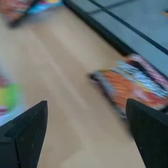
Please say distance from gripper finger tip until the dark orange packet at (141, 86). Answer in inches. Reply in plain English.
Distance from the fingertips to the dark orange packet at (141, 86): 7.8 inches.
